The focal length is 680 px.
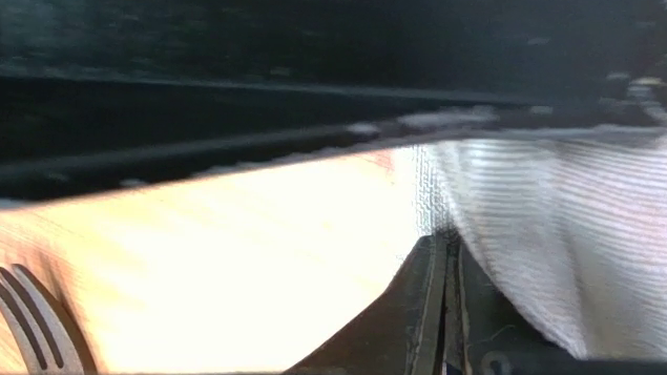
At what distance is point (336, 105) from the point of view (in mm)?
63

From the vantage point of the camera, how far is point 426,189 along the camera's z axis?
138 millimetres

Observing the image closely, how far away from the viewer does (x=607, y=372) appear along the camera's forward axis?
0.03 m

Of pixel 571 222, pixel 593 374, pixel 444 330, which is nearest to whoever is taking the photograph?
pixel 593 374

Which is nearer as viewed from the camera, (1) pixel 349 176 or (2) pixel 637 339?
(2) pixel 637 339

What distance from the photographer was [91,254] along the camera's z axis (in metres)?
0.21

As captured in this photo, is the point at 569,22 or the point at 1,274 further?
the point at 1,274

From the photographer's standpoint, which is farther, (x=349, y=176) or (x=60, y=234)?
(x=60, y=234)

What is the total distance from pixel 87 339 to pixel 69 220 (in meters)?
0.04

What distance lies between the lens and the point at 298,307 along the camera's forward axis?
0.585 feet

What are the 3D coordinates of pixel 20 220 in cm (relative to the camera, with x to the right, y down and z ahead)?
(-9.1, 1.0, 21.9)

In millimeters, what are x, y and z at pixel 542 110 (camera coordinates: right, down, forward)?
(23, -8, 70)

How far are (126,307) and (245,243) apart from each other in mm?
49

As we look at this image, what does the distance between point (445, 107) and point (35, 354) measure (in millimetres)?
195

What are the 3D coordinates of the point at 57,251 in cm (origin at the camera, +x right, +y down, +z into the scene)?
(-7.9, 1.9, 21.5)

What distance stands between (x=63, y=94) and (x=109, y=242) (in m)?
0.16

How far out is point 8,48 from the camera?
5.6 centimetres

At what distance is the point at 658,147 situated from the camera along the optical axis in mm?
114

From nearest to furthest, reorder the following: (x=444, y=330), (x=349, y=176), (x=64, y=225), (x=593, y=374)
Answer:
1. (x=593, y=374)
2. (x=444, y=330)
3. (x=349, y=176)
4. (x=64, y=225)

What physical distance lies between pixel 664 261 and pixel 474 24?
80 millimetres

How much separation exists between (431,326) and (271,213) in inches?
3.32

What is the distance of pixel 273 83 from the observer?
0.06m

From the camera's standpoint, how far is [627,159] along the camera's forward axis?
0.12m
